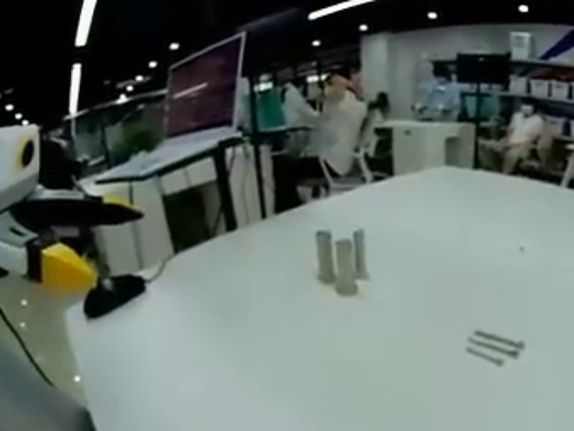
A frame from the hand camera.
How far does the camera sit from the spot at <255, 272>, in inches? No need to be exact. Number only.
20

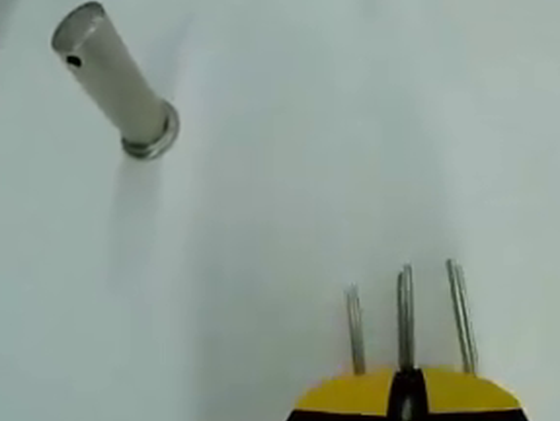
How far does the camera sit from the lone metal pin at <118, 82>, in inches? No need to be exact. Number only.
5

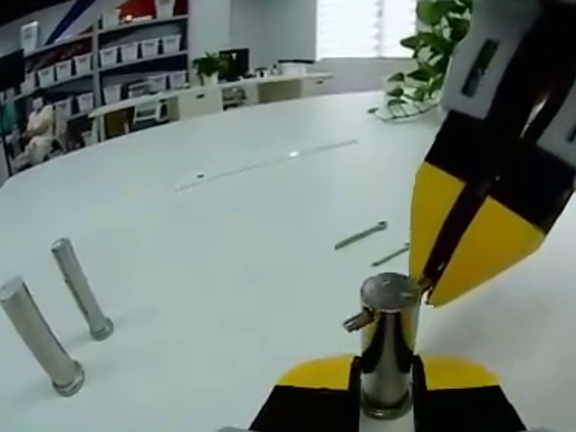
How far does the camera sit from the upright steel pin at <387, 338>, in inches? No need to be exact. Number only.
4

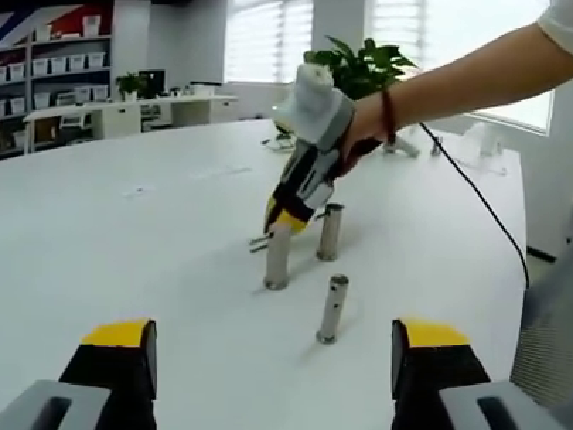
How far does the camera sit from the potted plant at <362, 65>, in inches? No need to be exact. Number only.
33

